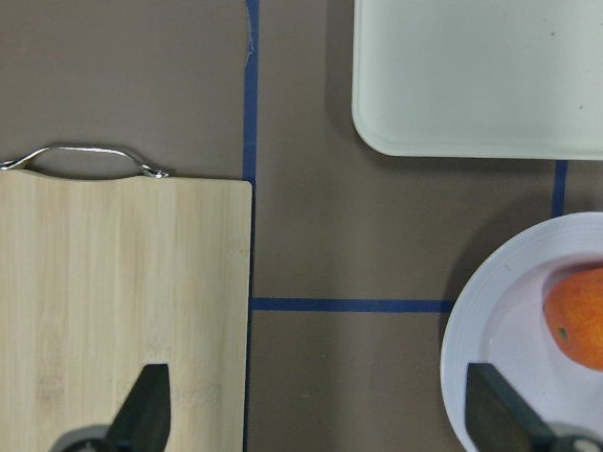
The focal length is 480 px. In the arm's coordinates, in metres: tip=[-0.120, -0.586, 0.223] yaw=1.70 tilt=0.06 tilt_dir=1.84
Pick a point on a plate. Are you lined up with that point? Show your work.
Plate: at (495, 326)
Going straight down, the gripper lands at: (274, 248)
Error right in the picture ~ 0.169 m
Error up in the picture ~ -0.060 m
Picture right, in the arm's axes = (cos(yaw), sin(yaw)) = (cos(1.70), sin(1.70)) = (-0.129, 0.992)
Picture up, in the arm's axes = (-sin(yaw), cos(yaw)) = (-0.992, -0.129)
Move = error right * picture right + error up * picture up = 0.169 * (-0.129, 0.992) + (-0.060) * (-0.992, -0.129) = (0.038, 0.175) m
New position = tip + move = (-0.120, -0.586) + (0.038, 0.175) = (-0.082, -0.411) m
Distance to move = sqrt(0.038**2 + 0.175**2) = 0.179 m
Lined up (within 0.02 m)? 0.179 >= 0.02, so no
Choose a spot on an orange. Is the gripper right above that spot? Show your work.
Orange: at (577, 304)
Going straight down, the gripper lands at: (274, 248)
Error right in the picture ~ 0.228 m
Error up in the picture ~ -0.042 m
Picture right, in the arm's axes = (cos(yaw), sin(yaw)) = (cos(1.70), sin(1.70)) = (-0.129, 0.992)
Picture up, in the arm's axes = (-sin(yaw), cos(yaw)) = (-0.992, -0.129)
Move = error right * picture right + error up * picture up = 0.228 * (-0.129, 0.992) + (-0.042) * (-0.992, -0.129) = (0.012, 0.232) m
New position = tip + move = (-0.120, -0.586) + (0.012, 0.232) = (-0.108, -0.354) m
Distance to move = sqrt(0.012**2 + 0.232**2) = 0.232 m
Lined up (within 0.02 m)? 0.232 >= 0.02, so no
